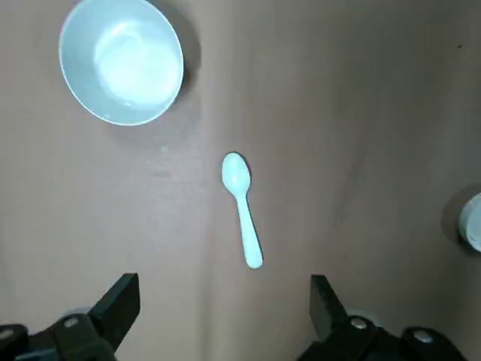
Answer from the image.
Question: Self-check: in my camera frame, up or down to aim at the spoon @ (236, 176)? Reply in plain English.
Answer: To face the spoon head-on, the arm should shift in its camera frame up.

Question: What forward distance along the tool axis separates the fingertips from the spoon? Reply in plain English.
Answer: Projected onto the approach axis, the distance from the fingertips to the spoon comes to 19.9 centimetres.

